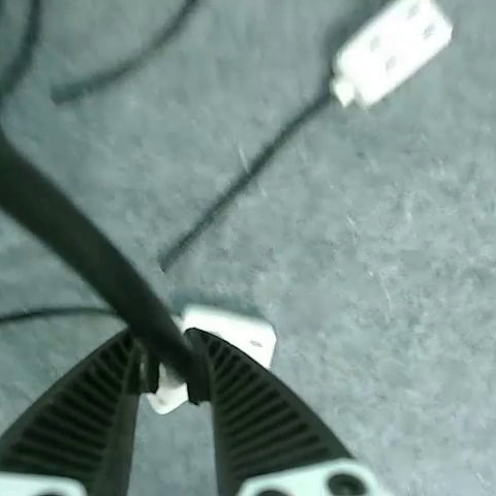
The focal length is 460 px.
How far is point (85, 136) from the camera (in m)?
0.250
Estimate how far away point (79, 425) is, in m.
0.090
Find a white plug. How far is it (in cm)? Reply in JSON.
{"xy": [409, 31], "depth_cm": 21.8}
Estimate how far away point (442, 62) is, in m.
0.238
